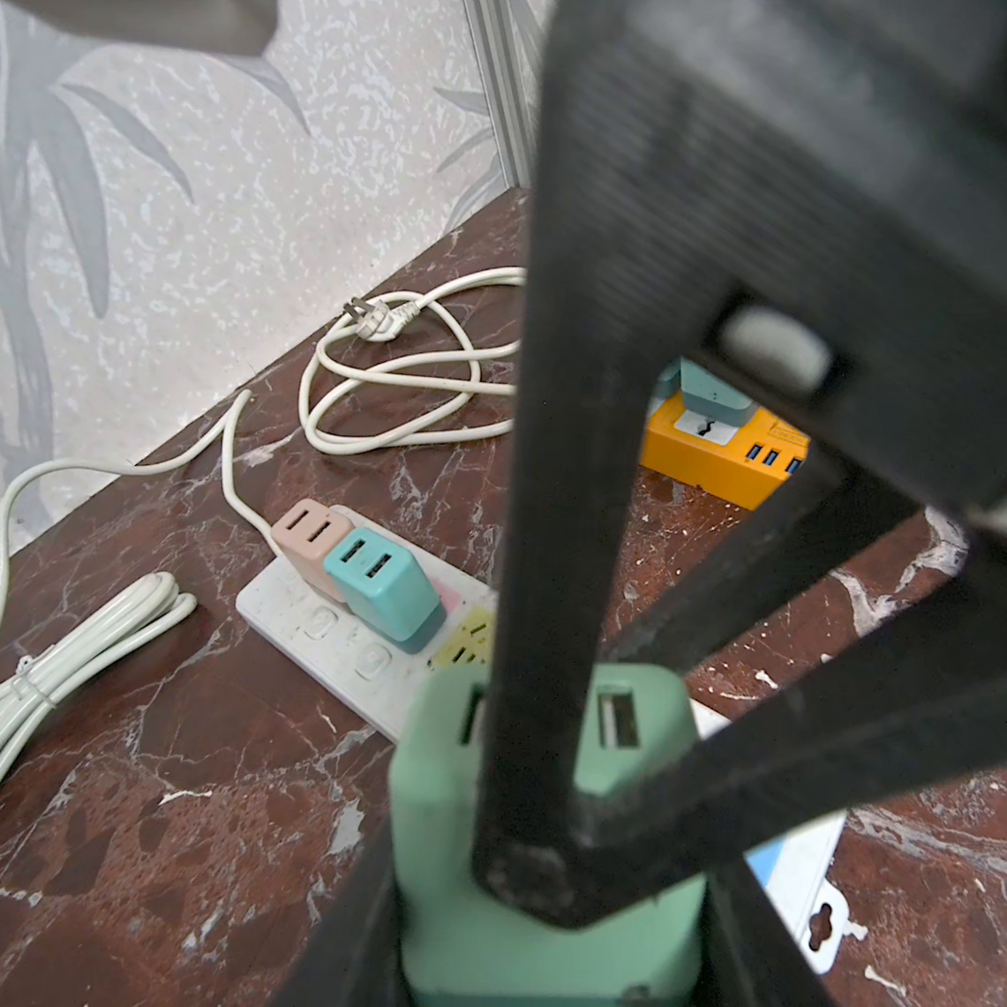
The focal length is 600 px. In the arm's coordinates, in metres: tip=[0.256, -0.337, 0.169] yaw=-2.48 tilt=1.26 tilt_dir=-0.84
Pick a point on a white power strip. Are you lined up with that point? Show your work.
White power strip: pixel (310, 625)
Where the gripper would land, going straight down: (558, 854)
Error right in the image ≈ -0.154 m
Error up in the image ≈ 0.147 m
Image right, in the arm's axes = (cos(yaw), sin(yaw)) = (cos(-2.48), sin(-2.48)) = (-0.789, -0.614)
Image up, in the arm's axes = (-sin(yaw), cos(yaw)) = (0.614, -0.789)
Move = error right × image right + error up × image up = -0.154 × (-0.789, -0.614) + 0.147 × (0.614, -0.789) = (0.212, -0.021) m
Goal = tip + move = (0.256, -0.337) + (0.212, -0.021) = (0.468, -0.358) m
Length of the move = √(0.212² + (-0.021)²) = 0.213 m
Lined up (within 0.02 m)? 0.213 ≥ 0.02, so no
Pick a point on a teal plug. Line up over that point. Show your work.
Teal plug: pixel (380, 576)
Where the gripper would land, going straight down: (558, 854)
Error right in the image ≈ -0.093 m
Error up in the image ≈ 0.131 m
Image right, in the arm's axes = (cos(yaw), sin(yaw)) = (cos(-2.48), sin(-2.48)) = (-0.789, -0.614)
Image up, in the arm's axes = (-sin(yaw), cos(yaw)) = (0.614, -0.789)
Move = error right × image right + error up × image up = -0.093 × (-0.789, -0.614) + 0.131 × (0.614, -0.789) = (0.154, -0.046) m
Goal = tip + move = (0.256, -0.337) + (0.154, -0.046) = (0.410, -0.383) m
Length of the move = √(0.154² + (-0.046)²) = 0.161 m
Lined up before moving (within 0.02 m)? 0.161 ≥ 0.02, so no
